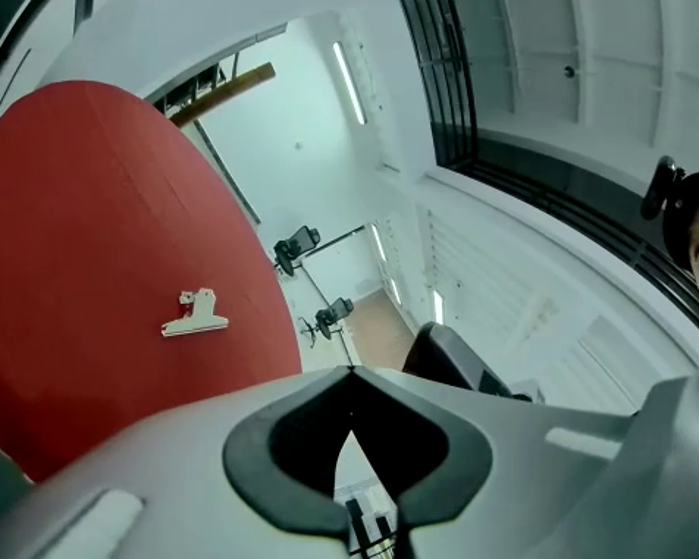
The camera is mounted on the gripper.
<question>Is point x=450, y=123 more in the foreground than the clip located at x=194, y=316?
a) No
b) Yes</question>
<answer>a</answer>
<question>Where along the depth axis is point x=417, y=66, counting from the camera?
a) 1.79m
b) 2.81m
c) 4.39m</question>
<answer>a</answer>
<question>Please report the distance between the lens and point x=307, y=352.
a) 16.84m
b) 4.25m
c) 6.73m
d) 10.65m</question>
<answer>b</answer>
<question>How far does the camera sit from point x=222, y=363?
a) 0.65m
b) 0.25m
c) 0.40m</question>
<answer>c</answer>
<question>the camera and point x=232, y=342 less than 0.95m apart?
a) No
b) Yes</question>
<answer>b</answer>
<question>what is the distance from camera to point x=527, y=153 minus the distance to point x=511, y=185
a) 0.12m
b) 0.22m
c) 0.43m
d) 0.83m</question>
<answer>c</answer>
